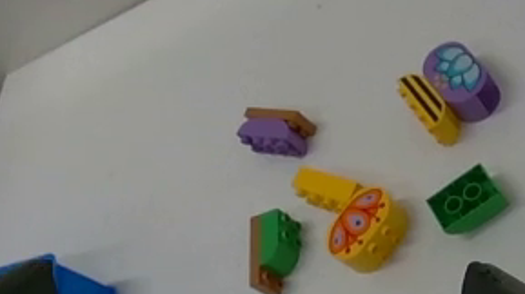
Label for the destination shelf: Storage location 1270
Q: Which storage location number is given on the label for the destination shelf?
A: 1270
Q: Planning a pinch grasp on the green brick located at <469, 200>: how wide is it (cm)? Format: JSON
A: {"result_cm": 4.9}
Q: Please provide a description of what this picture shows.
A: The picture shows several colourful toy building bricks scattered on a white surface, with part of a blue object visible at the lower left.
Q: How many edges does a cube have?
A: Twelve edges
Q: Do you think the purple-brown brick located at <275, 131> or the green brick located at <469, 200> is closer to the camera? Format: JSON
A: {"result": "green brick"}
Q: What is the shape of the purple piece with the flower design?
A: It is roughly cylindrical, with a rounded outline.
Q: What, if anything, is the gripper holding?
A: Nothing
